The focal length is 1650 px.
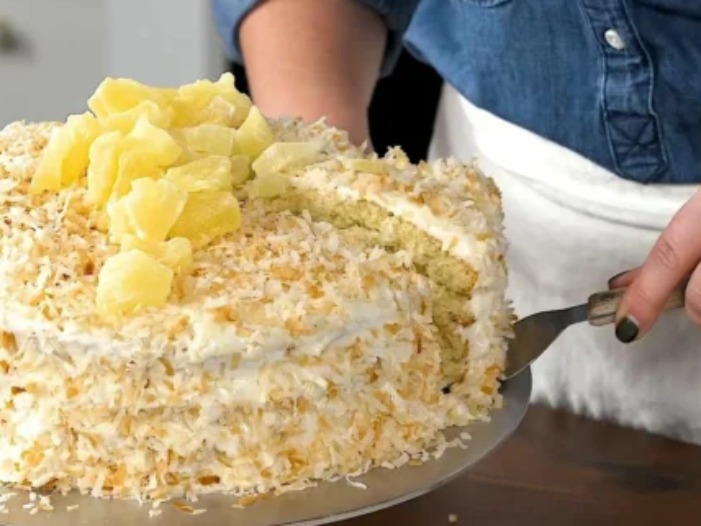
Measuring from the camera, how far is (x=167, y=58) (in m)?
2.55

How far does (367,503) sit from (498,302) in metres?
0.19

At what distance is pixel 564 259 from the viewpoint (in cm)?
142

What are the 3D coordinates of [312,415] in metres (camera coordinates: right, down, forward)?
(-0.02, 0.09, 0.93)

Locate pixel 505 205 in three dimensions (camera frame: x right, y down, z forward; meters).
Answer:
(0.14, -0.05, 1.45)

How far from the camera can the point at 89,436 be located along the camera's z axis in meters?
0.90

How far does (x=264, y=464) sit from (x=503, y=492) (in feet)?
1.16

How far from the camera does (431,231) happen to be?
1.02 metres

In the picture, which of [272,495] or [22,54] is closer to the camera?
[272,495]

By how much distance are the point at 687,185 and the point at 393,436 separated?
509 mm

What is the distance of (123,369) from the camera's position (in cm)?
89

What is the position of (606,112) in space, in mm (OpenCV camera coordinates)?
(211, -124, 1365)

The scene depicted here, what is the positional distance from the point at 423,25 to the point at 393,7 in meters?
0.07

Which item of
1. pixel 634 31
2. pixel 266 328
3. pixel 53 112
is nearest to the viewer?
pixel 266 328

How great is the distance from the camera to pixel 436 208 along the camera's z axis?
1.02 m

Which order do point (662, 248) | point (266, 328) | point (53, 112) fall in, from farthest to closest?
point (53, 112) > point (662, 248) > point (266, 328)

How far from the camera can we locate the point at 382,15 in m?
1.61

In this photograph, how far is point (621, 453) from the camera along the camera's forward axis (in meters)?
1.29

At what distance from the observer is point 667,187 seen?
138 cm

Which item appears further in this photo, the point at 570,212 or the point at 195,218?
the point at 570,212

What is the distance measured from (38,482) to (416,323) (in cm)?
24

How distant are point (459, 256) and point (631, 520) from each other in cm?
30

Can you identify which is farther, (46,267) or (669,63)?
(669,63)
